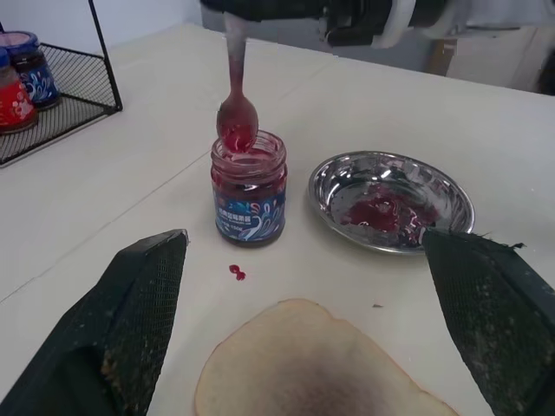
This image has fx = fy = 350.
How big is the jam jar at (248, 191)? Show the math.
Physical span ≈ 7.3 cm
Edges: (248, 151), (248, 246)
Apparent span = 246 − 151 = 95 px
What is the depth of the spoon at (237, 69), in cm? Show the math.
Physical span ≈ 8.4 cm
Edges: (237, 17), (237, 152)
Apparent span = 152 − 17 = 135 px
Distance from the camera = focal length × physical span ÷ apparent span = 350 × 8.4 ÷ 135 = 21.8 cm
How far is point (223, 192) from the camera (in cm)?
24.0
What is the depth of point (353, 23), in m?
0.19
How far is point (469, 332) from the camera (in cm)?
7.8
